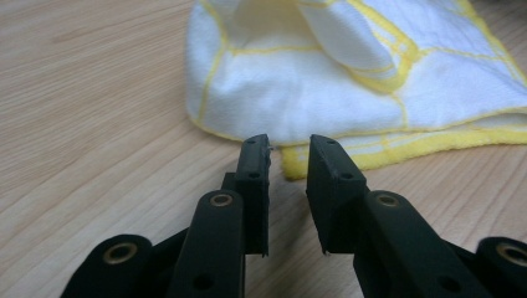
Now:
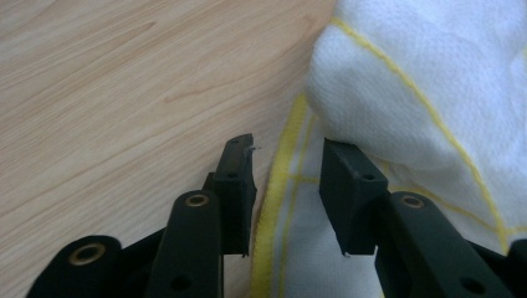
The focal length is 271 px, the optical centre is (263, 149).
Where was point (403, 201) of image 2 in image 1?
on the gripper
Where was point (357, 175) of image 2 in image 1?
on the gripper
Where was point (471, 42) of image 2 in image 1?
out of view
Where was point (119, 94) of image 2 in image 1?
out of view
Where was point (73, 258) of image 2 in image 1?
on the gripper
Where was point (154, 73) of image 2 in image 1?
out of view
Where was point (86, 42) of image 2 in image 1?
out of view
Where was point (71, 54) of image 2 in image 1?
out of view
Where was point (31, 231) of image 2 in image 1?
[132, 33]
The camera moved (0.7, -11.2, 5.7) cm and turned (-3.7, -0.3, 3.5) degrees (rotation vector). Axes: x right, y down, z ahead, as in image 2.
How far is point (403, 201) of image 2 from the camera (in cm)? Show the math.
In image 1: it moves with the camera, so can't triangulate
Estimated depth ≈ 7.0 cm
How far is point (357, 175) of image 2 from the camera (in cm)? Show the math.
In image 1: it moves with the camera, so can't triangulate
Estimated depth ≈ 7.6 cm
